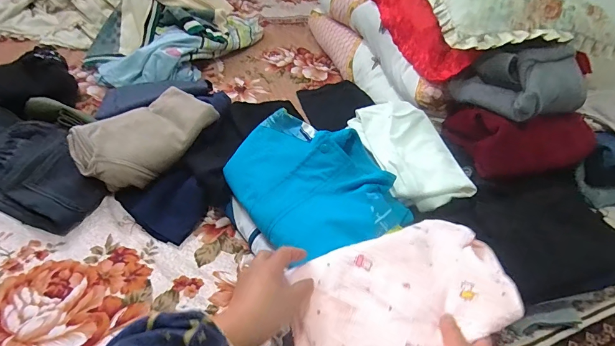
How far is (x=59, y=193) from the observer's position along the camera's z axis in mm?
665

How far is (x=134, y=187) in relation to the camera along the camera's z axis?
691mm

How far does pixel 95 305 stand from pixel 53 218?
8.27 inches

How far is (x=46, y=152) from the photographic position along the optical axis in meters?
0.695

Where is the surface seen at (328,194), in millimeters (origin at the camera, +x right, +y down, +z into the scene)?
(33, 33, 548)

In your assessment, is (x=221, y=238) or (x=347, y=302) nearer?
(x=347, y=302)

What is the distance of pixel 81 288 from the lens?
1.800 ft

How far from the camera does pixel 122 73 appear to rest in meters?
0.946

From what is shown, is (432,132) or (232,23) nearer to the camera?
(432,132)

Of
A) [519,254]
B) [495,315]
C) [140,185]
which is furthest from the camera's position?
[140,185]

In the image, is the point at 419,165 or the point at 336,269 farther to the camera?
the point at 419,165

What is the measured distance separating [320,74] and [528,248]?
0.737 metres

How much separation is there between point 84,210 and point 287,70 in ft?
2.226

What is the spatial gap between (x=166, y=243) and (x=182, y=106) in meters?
0.293

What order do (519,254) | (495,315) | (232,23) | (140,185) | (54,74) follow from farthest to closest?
(232,23) → (54,74) → (140,185) → (519,254) → (495,315)

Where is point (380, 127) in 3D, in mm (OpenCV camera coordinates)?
(143, -89, 698)

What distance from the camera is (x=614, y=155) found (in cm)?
71.6

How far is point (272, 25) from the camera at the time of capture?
1.278 meters

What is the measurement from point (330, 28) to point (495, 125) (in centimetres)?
64.7

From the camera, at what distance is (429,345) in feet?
1.296

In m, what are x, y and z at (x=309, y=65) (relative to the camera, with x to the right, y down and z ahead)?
(0.005, -0.340, 1.121)

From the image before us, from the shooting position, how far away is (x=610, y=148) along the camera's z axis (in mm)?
720

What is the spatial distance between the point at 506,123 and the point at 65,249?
0.820m
